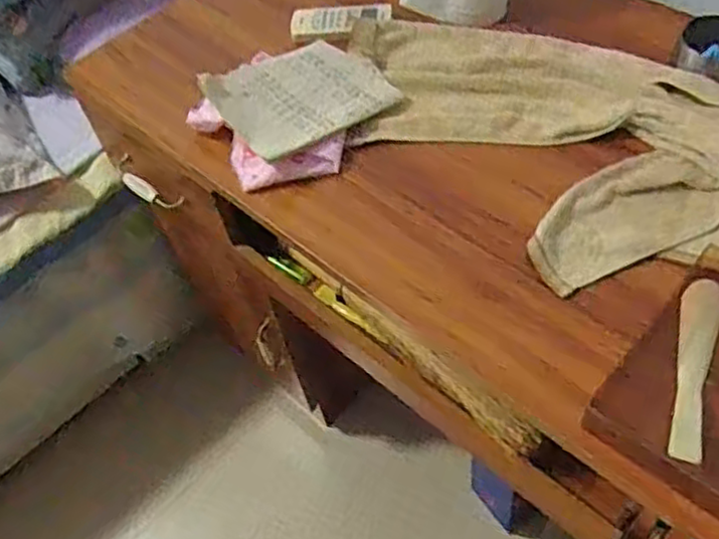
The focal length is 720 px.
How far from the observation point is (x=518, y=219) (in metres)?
0.709

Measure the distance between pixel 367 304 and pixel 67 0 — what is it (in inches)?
29.23

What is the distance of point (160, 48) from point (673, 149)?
2.193ft

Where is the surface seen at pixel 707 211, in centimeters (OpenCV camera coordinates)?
(33.4, -5.6, 68.4)

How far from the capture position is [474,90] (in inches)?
32.24

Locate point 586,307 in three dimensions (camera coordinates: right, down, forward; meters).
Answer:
(0.209, 0.035, 0.657)

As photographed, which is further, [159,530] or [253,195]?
[159,530]

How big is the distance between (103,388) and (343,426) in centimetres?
45.7

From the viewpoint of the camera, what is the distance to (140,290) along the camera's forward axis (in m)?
1.279

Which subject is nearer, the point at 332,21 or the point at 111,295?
the point at 332,21

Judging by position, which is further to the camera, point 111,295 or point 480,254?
point 111,295

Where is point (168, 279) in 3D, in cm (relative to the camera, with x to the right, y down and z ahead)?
(-34.4, 1.7, 130.6)

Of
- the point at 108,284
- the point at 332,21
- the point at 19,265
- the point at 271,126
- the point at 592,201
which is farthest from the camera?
the point at 108,284

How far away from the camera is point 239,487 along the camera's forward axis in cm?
139.2

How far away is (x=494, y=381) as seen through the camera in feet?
2.252

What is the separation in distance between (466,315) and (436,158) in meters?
0.178

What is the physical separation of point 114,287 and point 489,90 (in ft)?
2.431

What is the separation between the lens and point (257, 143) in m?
0.768

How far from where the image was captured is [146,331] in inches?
52.47

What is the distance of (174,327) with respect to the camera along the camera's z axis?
136.2cm

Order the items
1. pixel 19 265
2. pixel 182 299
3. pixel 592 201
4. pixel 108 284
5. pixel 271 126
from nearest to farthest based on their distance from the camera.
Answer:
1. pixel 592 201
2. pixel 271 126
3. pixel 19 265
4. pixel 108 284
5. pixel 182 299

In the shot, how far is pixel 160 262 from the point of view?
50.12 inches

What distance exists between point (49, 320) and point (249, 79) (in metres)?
0.611
